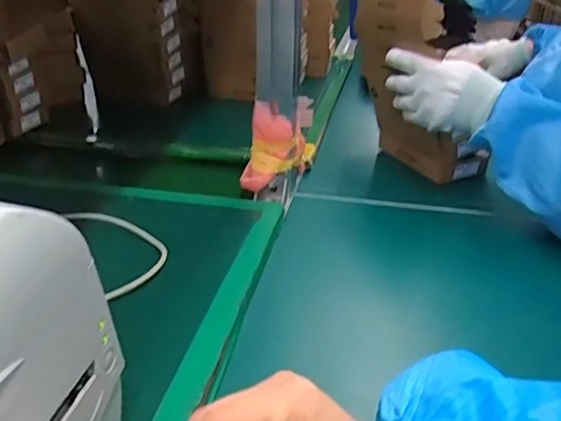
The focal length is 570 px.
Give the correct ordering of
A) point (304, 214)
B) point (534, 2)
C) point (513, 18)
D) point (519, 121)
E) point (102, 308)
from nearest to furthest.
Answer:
point (102, 308) < point (519, 121) < point (304, 214) < point (513, 18) < point (534, 2)

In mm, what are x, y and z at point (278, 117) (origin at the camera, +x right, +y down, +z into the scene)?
(-2, -101, 610)

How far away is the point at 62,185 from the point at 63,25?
28.4 cm

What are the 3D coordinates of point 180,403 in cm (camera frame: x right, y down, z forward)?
(-6.8, 13.3, 38.9)

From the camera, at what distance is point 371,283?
713 mm

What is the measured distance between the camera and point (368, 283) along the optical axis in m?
0.714

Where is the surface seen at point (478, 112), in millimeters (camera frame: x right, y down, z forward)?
(203, -100, 581)

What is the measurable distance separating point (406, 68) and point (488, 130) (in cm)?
11.7

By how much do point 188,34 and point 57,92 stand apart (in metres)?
0.207

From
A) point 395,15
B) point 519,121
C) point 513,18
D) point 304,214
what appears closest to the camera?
point 519,121

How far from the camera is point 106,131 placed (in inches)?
34.63

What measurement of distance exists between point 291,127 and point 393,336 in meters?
0.310

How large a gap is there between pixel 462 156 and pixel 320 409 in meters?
0.513

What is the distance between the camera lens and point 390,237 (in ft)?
2.206

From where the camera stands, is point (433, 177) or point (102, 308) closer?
point (102, 308)

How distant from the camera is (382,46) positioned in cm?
66.4

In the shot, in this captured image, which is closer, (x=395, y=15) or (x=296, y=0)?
(x=296, y=0)

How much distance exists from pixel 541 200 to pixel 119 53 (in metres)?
0.600

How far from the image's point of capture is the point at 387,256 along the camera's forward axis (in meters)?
0.688

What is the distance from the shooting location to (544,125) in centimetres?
53.5

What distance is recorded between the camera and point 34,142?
0.764 m

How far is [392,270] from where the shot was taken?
0.694m

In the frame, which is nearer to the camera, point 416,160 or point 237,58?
point 416,160
